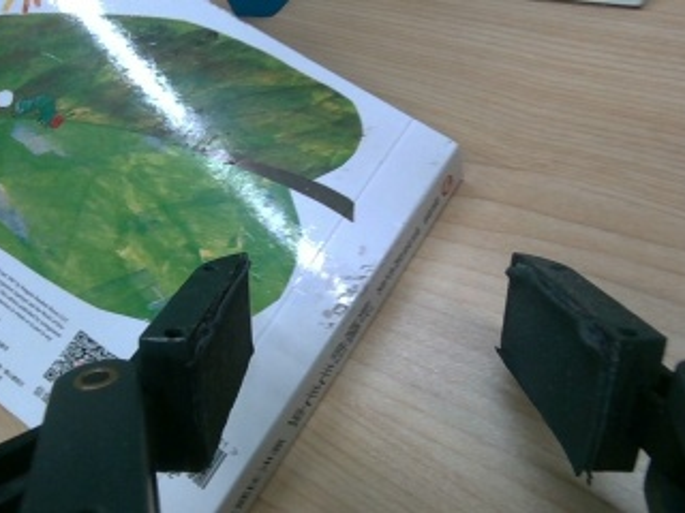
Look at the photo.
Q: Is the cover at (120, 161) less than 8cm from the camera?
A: Nope
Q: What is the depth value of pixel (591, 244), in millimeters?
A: 128
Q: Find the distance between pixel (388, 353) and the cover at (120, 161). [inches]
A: 3.6
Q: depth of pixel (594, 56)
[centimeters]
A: 16.0
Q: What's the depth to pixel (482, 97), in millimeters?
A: 166
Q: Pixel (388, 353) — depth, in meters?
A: 0.130
